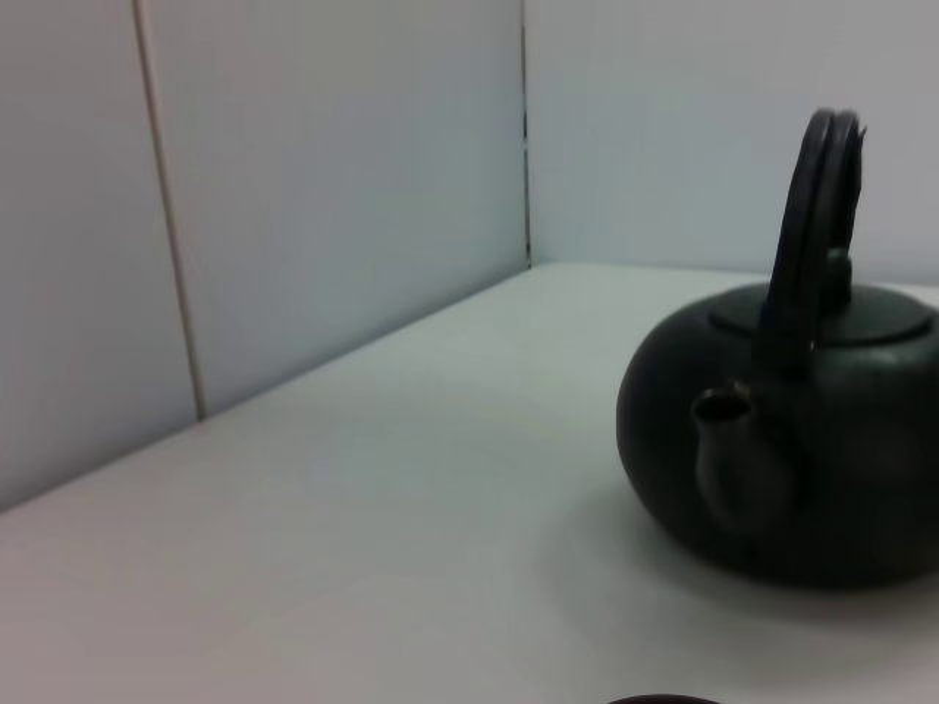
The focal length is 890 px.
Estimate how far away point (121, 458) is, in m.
0.452
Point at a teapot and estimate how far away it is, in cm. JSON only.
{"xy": [778, 404], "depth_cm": 27.1}
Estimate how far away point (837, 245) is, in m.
0.310
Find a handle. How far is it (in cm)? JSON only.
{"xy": [826, 176], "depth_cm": 27.1}
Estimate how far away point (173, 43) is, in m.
0.447
